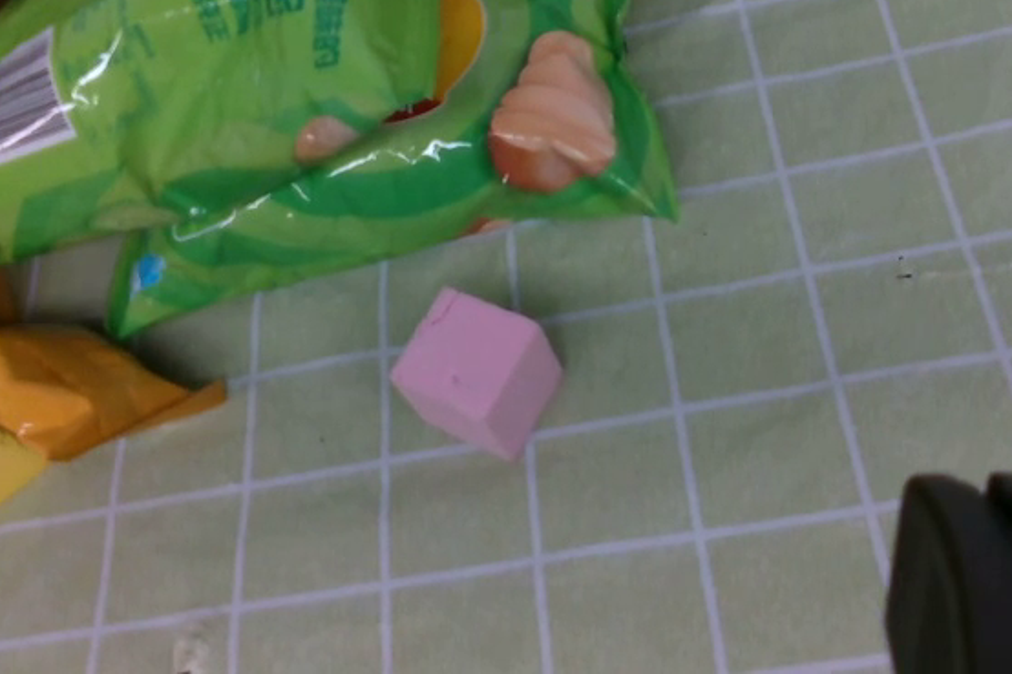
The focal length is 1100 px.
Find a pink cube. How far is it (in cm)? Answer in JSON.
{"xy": [479, 371], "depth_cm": 32.6}
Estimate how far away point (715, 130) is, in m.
0.394
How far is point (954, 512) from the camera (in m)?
0.105
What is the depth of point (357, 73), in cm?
29.5
